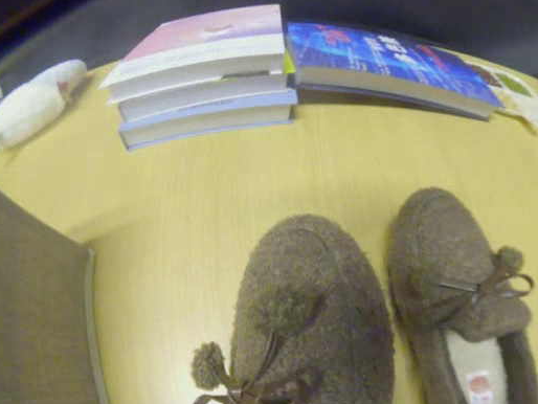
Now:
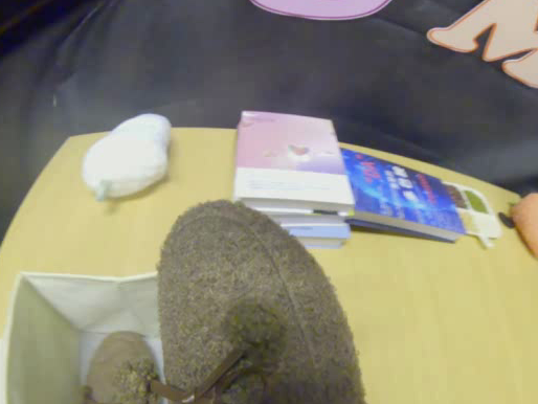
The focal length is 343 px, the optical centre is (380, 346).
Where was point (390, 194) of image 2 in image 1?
[369, 53]
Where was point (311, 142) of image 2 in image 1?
[239, 21]
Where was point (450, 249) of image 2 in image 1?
[483, 132]
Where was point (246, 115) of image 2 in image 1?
[163, 25]
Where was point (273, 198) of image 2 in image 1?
[157, 72]
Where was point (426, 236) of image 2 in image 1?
[437, 107]
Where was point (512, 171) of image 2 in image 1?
out of view
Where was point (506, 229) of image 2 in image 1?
out of view
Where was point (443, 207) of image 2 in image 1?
[461, 76]
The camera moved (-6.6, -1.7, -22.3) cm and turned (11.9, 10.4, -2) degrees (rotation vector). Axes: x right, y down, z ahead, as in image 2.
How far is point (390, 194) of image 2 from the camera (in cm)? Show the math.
Same point in image 1: (369, 53)
Lens distortion: too large to triangulate
Estimated depth ≈ 52.2 cm
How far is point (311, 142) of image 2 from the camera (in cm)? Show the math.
Same point in image 1: (239, 21)
Lens distortion: too large to triangulate
Estimated depth ≈ 43.9 cm
